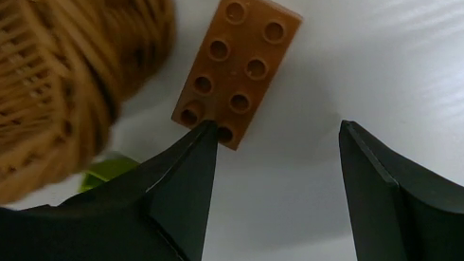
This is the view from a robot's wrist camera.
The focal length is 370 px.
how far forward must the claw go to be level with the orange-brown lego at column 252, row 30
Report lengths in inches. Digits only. 1.0
